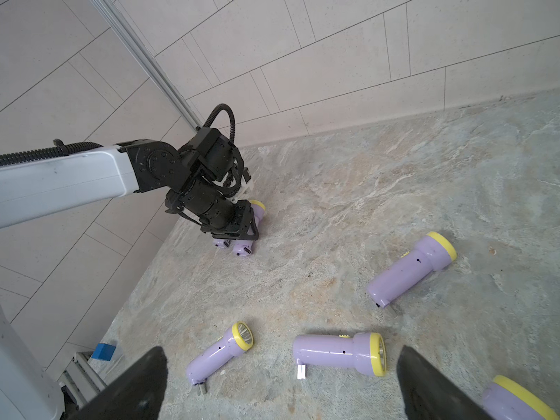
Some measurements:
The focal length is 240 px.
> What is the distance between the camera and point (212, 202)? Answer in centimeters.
41.5
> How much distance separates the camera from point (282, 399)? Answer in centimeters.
33.1
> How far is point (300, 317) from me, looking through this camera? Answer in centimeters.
39.0
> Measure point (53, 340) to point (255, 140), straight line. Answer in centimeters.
76.6
